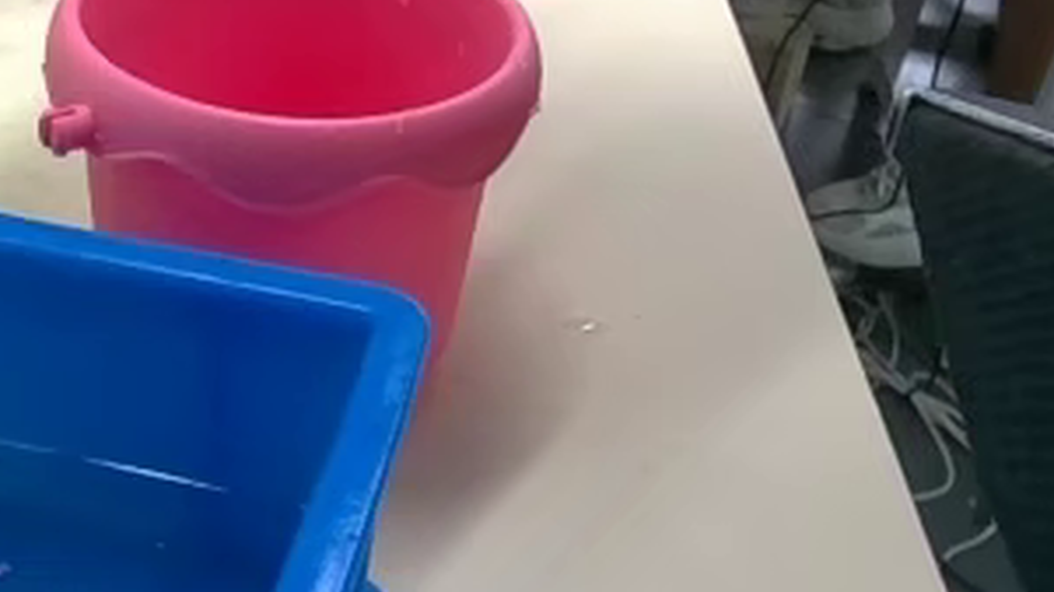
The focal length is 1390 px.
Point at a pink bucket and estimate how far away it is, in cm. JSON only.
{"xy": [295, 152], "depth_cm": 28.1}
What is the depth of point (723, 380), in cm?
37.5
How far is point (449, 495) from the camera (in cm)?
32.7
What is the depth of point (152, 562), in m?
0.273
